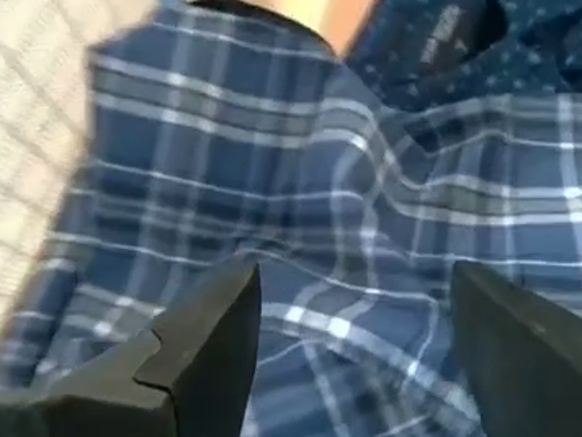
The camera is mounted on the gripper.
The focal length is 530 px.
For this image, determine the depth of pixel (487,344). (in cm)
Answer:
Approximately 8.7 cm.
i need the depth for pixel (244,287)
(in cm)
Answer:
Approximately 8.9 cm.
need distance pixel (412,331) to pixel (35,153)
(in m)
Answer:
Approximately 0.219 m.
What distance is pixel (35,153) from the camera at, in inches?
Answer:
Approximately 11.3 in.
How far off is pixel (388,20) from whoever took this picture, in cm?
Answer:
Approximately 33.1 cm.
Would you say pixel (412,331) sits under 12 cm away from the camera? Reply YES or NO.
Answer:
NO.
